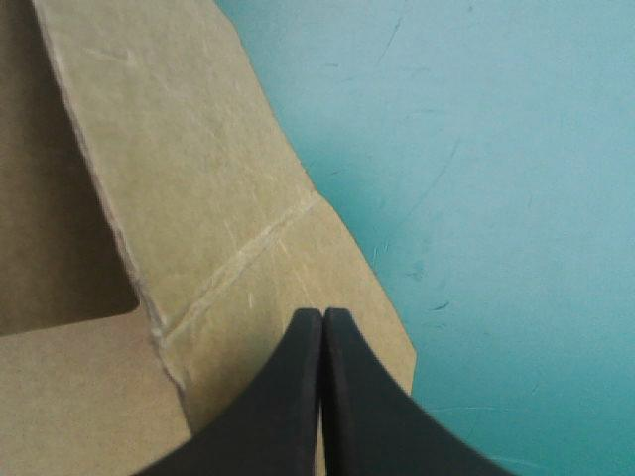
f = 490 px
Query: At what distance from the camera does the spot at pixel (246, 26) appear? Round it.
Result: 25 centimeters
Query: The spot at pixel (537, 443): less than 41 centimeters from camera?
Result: Yes
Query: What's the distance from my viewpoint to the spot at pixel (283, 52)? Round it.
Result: 25 centimeters
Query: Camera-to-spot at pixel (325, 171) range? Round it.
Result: 26 centimeters
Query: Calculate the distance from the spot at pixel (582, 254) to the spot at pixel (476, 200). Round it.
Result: 6 centimeters
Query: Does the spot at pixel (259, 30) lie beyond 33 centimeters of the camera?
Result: No
